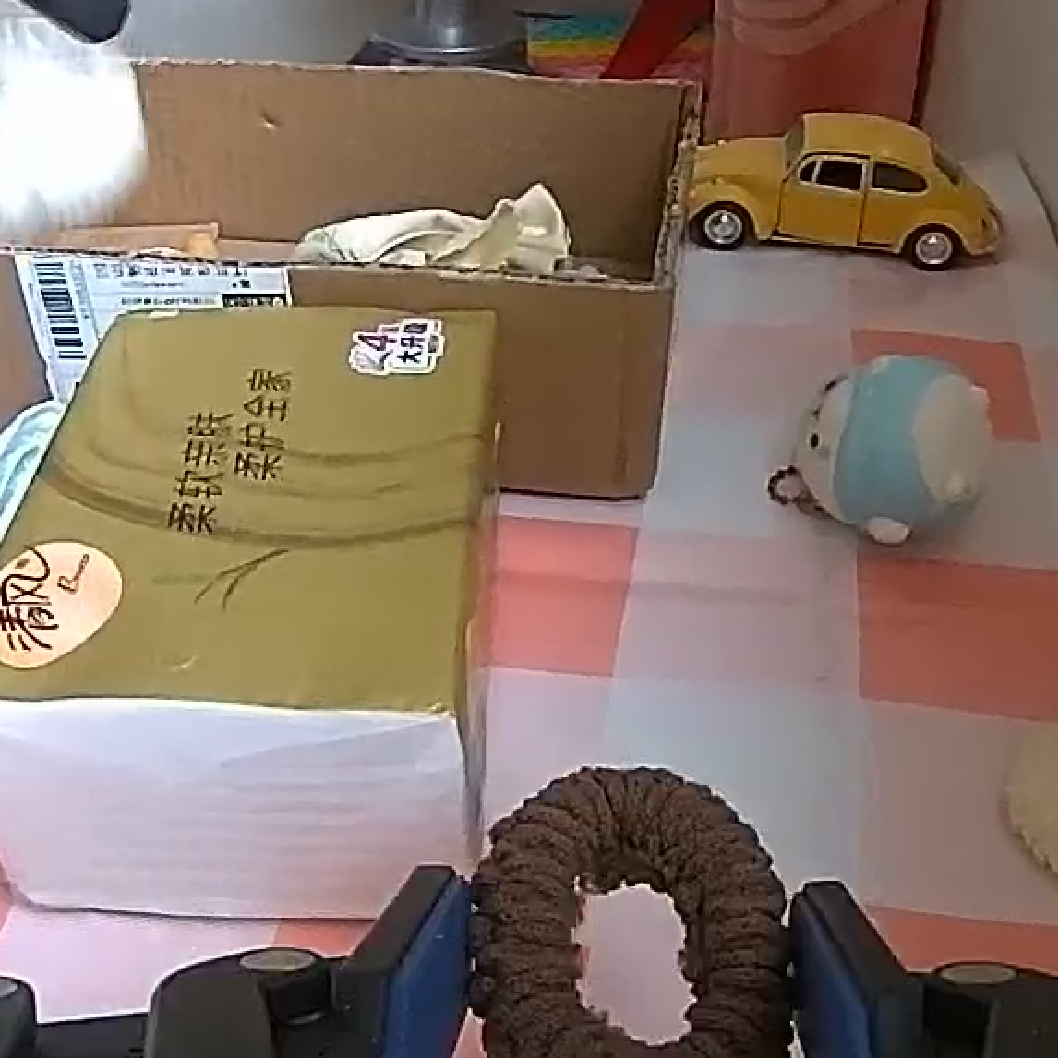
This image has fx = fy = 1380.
Question: Which way should I slide the crop box to centre the plush toy, right or left?
Answer: right

Question: If claim one is that the plush toy is narrower than the gold tissue pack and claim two is that the plush toy is wider than the gold tissue pack, which is mistaken, claim two or claim one?
Answer: claim two

Question: Would the gold tissue pack mostly fit inside a crop of the image's left half?
Answer: yes

Question: Claim one: the plush toy is longer than the gold tissue pack. Claim two: the plush toy is shorter than the gold tissue pack. Which one can be accepted, claim two or claim one?
Answer: claim two

Question: If an object at the centre and the plush toy were listed from left to right, would the plush toy be listed before or after the centre object?
Answer: after

Question: Suppose a sheet of paper hides the photo's left half. Would most of the gold tissue pack be hidden?
Answer: yes

